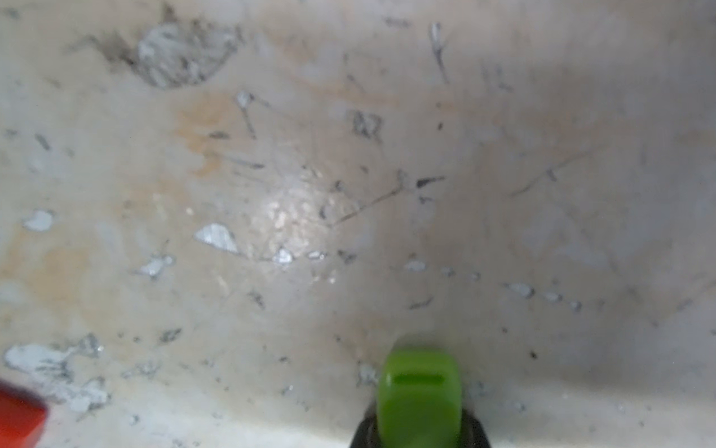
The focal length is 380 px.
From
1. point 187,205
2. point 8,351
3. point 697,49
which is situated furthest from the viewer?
point 8,351

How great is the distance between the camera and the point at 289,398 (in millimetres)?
93

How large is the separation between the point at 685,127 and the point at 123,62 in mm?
93

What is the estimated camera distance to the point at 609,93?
0.06 m

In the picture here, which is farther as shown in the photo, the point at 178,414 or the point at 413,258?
the point at 178,414

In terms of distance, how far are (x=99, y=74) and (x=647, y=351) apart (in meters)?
0.12

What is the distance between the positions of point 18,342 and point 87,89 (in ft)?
0.20

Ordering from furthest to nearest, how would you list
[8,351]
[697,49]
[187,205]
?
[8,351] > [187,205] > [697,49]

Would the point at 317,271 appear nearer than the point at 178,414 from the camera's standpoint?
Yes

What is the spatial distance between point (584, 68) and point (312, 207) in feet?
0.17

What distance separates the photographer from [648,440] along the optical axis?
8.4 cm

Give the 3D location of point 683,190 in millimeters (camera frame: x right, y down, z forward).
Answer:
(58, -5, 61)

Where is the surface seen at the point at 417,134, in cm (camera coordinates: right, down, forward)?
(1.1, -1.4, 6.5)

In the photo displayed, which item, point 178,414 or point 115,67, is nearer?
point 115,67

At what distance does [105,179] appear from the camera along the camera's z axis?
76 mm

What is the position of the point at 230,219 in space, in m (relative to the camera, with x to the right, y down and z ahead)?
(-0.024, -0.001, 0.076)

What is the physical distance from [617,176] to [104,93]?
0.292ft

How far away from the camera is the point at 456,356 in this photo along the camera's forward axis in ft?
0.27

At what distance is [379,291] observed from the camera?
3.05 inches

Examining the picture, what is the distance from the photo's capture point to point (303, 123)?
0.07 metres

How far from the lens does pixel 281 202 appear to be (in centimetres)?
7.3

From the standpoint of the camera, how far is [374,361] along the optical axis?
3.33 inches

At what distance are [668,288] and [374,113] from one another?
0.07 metres
